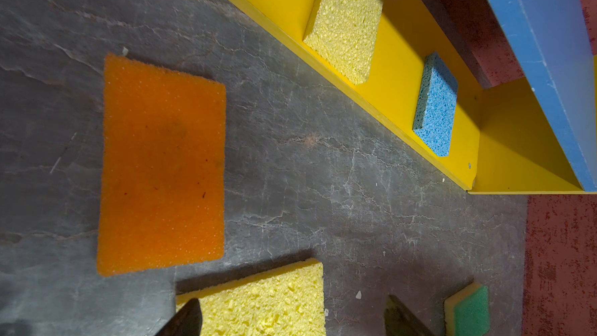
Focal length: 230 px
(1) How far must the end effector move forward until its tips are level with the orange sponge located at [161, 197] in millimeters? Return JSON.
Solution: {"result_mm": 56}
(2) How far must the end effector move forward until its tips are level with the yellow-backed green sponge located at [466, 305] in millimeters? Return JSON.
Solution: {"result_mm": 170}
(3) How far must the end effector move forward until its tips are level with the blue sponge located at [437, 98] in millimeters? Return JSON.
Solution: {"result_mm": 270}
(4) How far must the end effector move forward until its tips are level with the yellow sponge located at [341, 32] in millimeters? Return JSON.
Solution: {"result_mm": 192}
